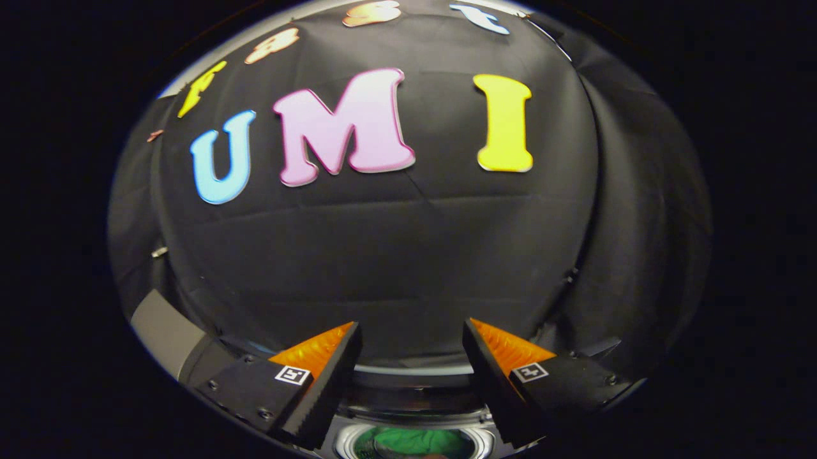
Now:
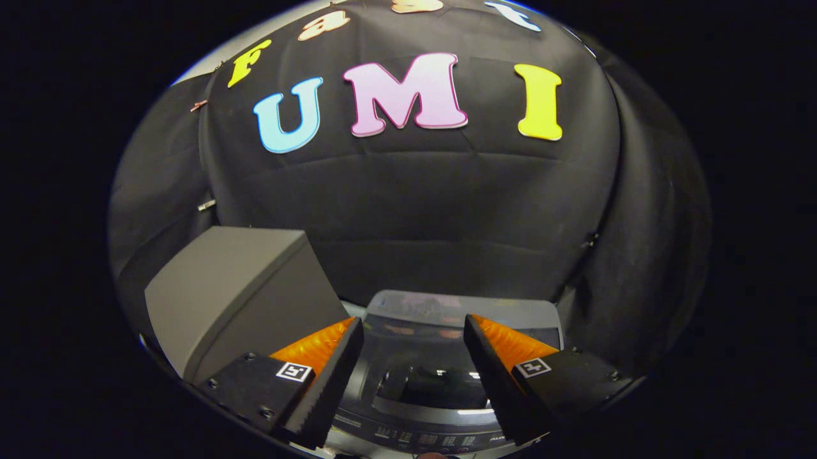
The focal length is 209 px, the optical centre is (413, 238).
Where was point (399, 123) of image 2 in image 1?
[333, 168]
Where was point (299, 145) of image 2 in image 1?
[231, 196]
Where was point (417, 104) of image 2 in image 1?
[352, 141]
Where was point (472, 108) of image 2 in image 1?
[420, 139]
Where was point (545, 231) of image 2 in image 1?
[517, 277]
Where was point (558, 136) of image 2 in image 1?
[527, 166]
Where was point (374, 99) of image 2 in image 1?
[303, 137]
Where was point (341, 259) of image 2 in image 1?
[293, 319]
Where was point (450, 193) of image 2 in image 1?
[400, 249]
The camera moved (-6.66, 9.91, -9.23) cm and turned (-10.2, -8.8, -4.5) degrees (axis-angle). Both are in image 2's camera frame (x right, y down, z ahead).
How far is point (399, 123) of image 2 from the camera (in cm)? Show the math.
Same point in image 1: (333, 168)
Lens distortion: too large to triangulate
Depth by eye ≈ 52.7 cm
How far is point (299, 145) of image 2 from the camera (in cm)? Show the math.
Same point in image 1: (231, 196)
Lens distortion: too large to triangulate
Depth by eye ≈ 57.7 cm
